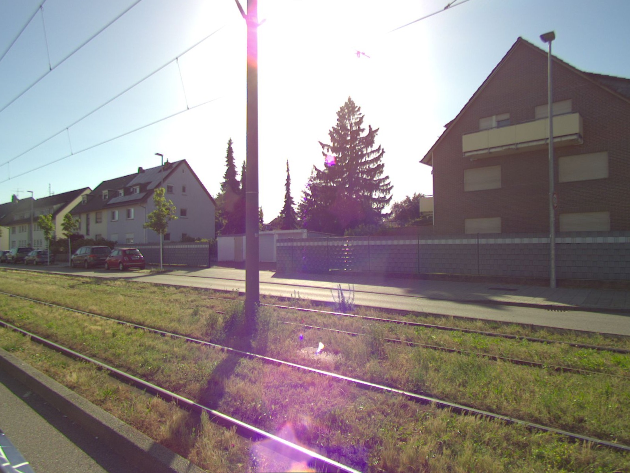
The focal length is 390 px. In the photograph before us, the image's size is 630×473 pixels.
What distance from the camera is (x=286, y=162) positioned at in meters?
51.7

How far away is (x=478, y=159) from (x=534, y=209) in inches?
150

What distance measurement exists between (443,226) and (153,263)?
22103 mm

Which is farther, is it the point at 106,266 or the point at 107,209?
the point at 107,209

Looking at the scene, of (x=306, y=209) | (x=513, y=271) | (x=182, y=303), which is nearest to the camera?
(x=182, y=303)

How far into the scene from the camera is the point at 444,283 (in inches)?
656

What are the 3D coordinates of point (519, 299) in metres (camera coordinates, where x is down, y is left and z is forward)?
(1.85, -6.17, 12.12)

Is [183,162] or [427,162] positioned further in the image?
[183,162]

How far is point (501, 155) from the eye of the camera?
21.0 metres

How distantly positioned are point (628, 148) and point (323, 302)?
16267 millimetres

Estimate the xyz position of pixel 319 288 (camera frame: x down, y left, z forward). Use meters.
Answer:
(2.03, -0.16, 15.70)

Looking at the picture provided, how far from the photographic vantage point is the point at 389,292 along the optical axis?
47.4 ft

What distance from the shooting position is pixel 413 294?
13781mm

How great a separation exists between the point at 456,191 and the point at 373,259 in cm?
762

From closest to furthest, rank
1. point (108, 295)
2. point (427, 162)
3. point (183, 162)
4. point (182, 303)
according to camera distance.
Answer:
1. point (182, 303)
2. point (108, 295)
3. point (427, 162)
4. point (183, 162)

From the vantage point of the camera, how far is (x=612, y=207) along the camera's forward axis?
1828 centimetres

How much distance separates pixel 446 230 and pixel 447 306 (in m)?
12.8

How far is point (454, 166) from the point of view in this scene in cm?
2309

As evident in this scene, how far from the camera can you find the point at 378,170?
143 ft

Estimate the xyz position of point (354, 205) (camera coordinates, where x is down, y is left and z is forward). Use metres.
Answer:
(-3.45, -4.51, 45.02)

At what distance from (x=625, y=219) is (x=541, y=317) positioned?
41.3ft

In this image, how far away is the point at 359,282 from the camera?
17868mm
